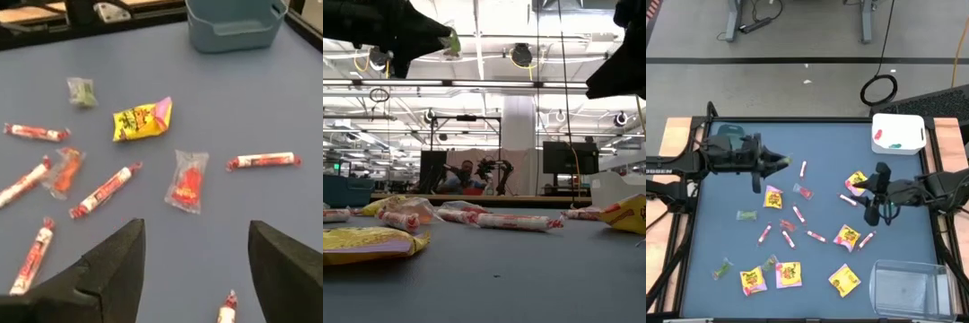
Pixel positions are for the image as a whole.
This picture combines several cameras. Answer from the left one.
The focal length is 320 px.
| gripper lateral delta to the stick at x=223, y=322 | right by 3.0 centimeters |
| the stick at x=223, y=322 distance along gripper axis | 8.8 centimeters |
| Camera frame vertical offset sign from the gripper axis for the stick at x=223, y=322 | down |
